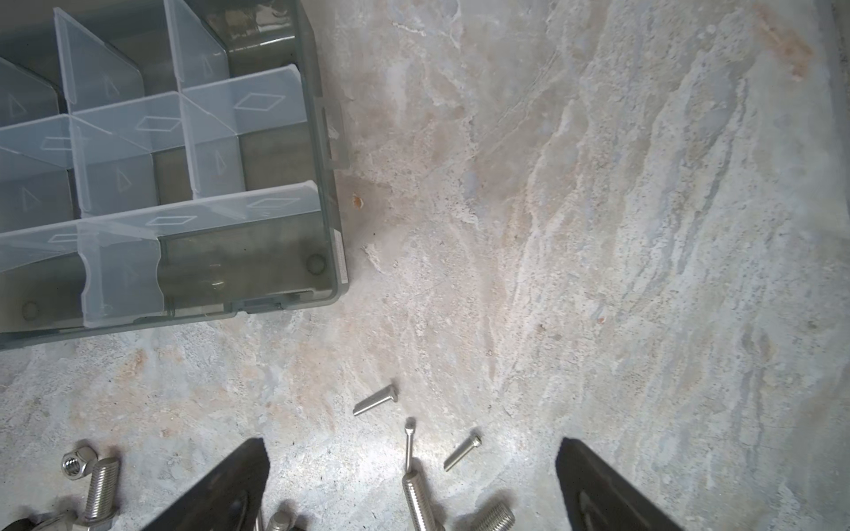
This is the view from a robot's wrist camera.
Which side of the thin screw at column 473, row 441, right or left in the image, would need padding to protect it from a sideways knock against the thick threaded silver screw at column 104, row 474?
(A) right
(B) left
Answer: (B)
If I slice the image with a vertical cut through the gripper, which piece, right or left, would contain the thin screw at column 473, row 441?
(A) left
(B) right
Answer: (B)
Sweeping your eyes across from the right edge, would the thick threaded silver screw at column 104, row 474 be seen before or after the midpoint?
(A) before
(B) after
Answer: (B)
